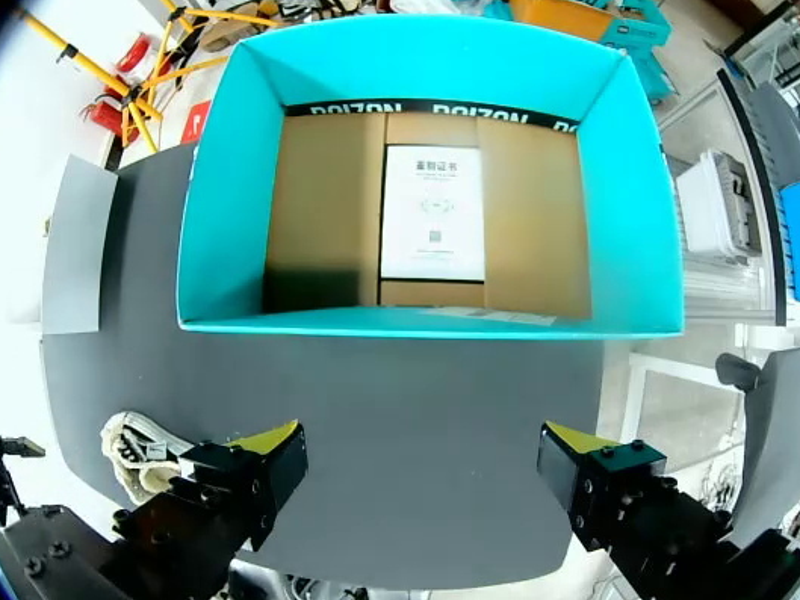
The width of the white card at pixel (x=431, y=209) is 11 cm.
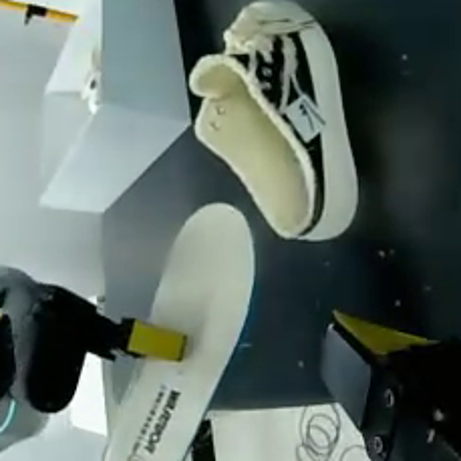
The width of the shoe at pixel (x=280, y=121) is 13 cm.
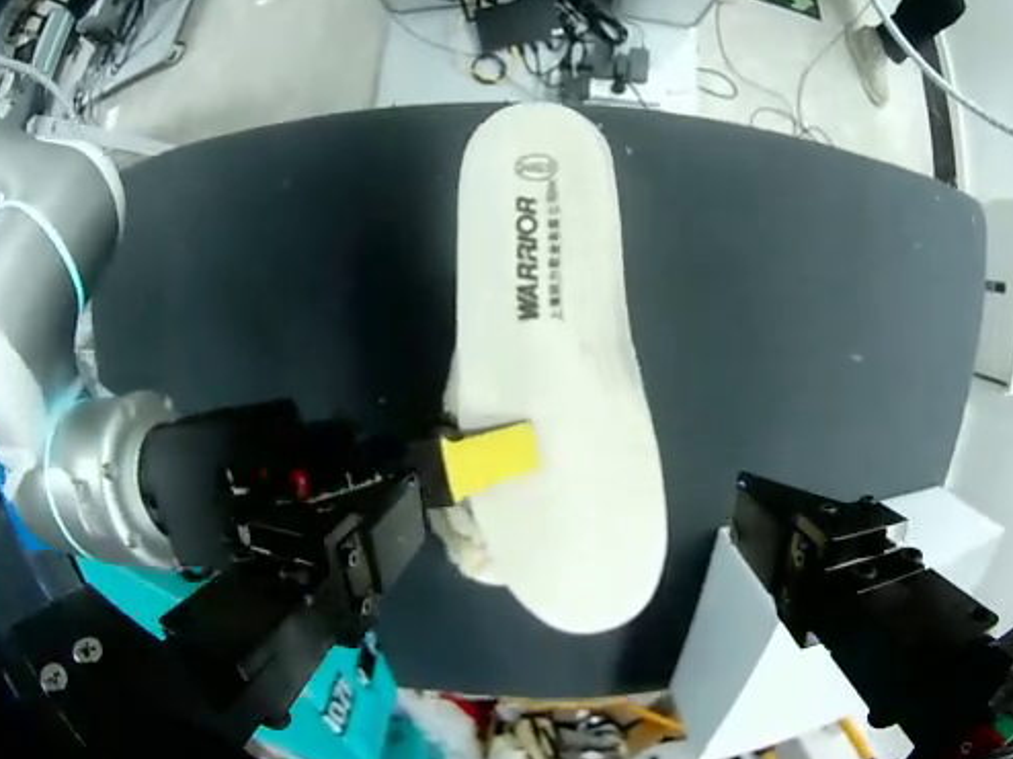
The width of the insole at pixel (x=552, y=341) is 8 cm.
